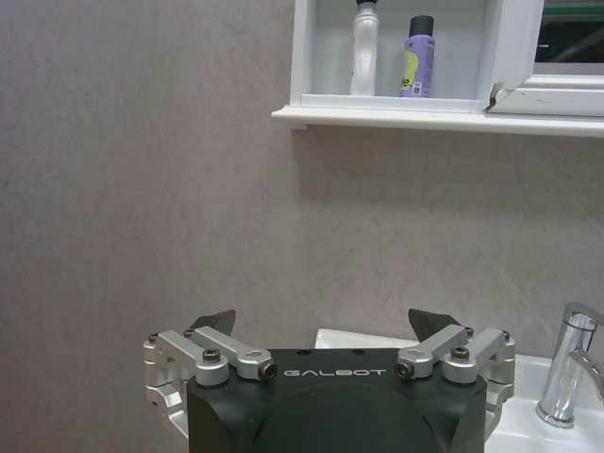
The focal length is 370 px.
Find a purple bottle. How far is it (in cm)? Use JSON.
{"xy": [416, 85], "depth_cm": 54.2}
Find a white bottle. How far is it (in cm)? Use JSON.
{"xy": [365, 21], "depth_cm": 53.9}
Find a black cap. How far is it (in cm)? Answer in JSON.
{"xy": [422, 24], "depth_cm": 53.2}
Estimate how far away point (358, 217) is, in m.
0.653
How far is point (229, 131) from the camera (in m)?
0.670
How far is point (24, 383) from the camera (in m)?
0.841
